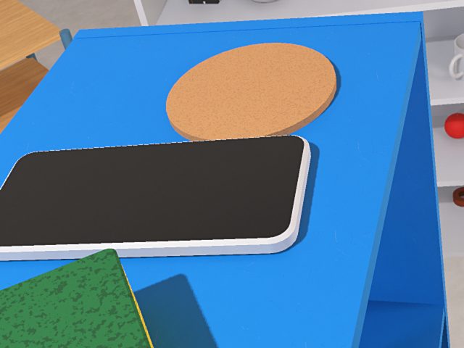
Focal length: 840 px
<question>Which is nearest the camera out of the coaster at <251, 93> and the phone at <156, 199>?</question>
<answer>The phone</answer>
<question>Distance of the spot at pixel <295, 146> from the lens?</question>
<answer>37.8 centimetres</answer>
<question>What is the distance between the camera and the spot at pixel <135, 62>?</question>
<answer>48.7 centimetres</answer>
